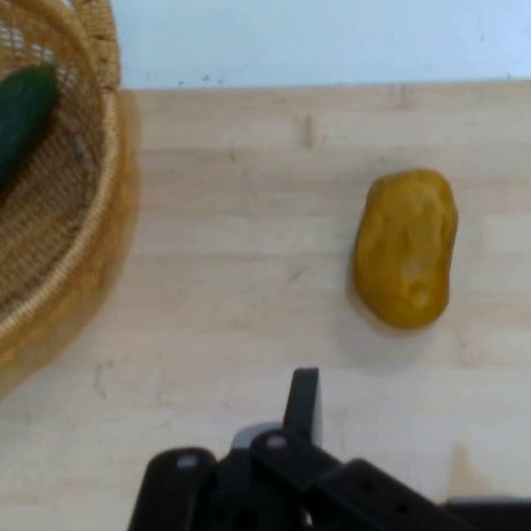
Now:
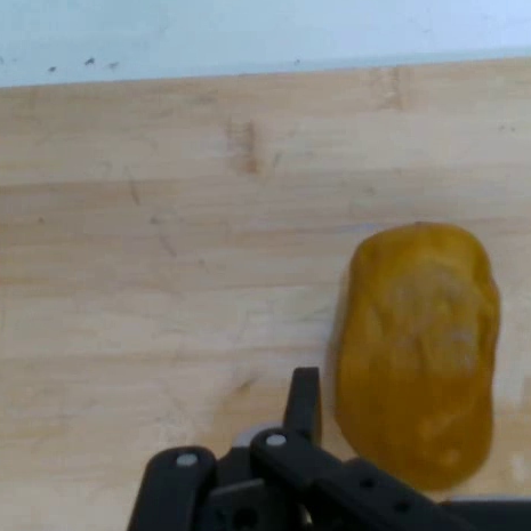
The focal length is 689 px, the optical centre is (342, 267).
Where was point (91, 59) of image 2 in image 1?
[207, 77]
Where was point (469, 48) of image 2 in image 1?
[453, 76]
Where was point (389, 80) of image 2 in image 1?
[399, 93]
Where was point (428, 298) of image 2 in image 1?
[411, 206]
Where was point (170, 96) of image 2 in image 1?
[258, 98]
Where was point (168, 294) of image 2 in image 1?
[250, 218]
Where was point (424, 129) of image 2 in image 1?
[419, 123]
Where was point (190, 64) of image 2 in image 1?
[270, 81]
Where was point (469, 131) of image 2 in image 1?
[449, 125]
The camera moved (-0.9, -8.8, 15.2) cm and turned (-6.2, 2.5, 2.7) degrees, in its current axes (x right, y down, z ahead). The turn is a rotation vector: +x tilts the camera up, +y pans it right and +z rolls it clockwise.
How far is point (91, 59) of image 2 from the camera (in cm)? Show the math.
Match in image 1: (207, 77)
Lens distortion: small
With the camera's turn undone = (207, 77) rotated by (6.2, -2.5, -2.7) degrees = (159, -1)
Disparity in x = 159 − 91 = 68 px
Pixels from centre = 159 − 342 = -183 px
Depth = (focal length × move right − pixels from centre × move ahead) / disparity = (689 × (-0.9) − (-183) × 15.2) / 68 = (-620.1 − (-2781.6)) / 68 = 2161.5 / 68 = 31.8 cm
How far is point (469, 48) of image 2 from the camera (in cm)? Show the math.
Match in image 1: (453, 76)
Lens distortion: small
With the camera's turn undone = (453, 76) rotated by (6.2, -2.5, -2.7) degrees = (415, -10)
Disparity in y = -10 − 48 = -58 px
Pixels from centre = -10 − 267 = -277 px
Depth = (focal length × move down − pixels from centre × move ahead) / disparity = (689 × (-8.8) − (-277) × 15.2) / (-58) = (-6063.2 − (-4210.4)) / (-58) = -1852.8 / (-58) = 31.9 cm
